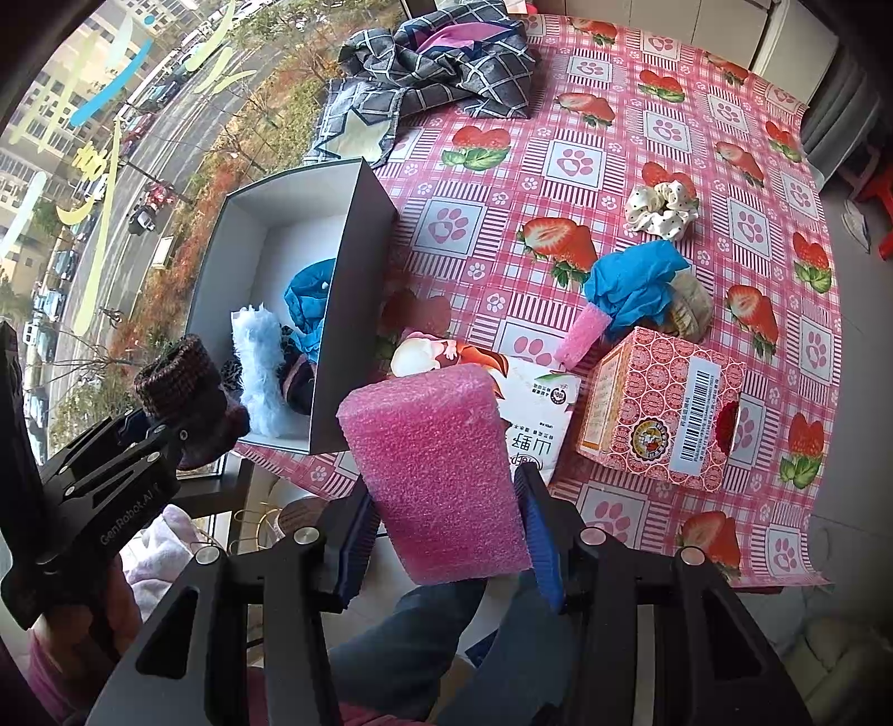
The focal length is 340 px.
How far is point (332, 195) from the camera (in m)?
0.339
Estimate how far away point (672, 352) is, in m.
0.153
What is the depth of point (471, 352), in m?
0.265
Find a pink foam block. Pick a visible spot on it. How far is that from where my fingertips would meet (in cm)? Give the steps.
Where the fingertips would meet: at (453, 476), depth ≈ 12.9 cm
Pink foam block: at (426, 437), depth ≈ 9.8 cm
Forward = object depth - fingertip depth = 9.8 - 12.9 = -3.1 cm
Right of the fingertips ≈ -0.8 cm
Down from the fingertips ≈ -2.0 cm
Distance = √(forward² + right² + down²) = √((-3.1)² + (-0.8)² + (-2.0)²) = 3.8 cm
